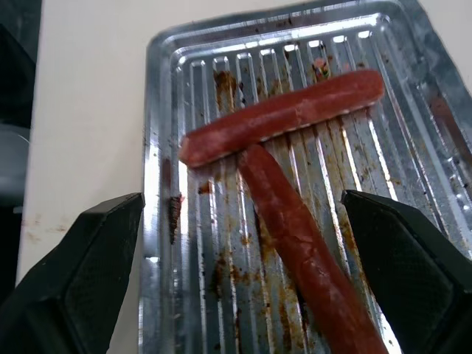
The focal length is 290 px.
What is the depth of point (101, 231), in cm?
6.8
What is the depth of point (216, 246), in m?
0.13
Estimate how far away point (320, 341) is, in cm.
10.9
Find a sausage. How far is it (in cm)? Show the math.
Position in the image: (298, 239)
Edges: (287, 267), (326, 245)
Span in pixels = √((326 - 287)² + (267 - 245)²) = 45 px
True span ≈ 1.8 cm
Depth = focal length · true span / span in pixels = 290 · 1.8 / 45 = 11.6 cm
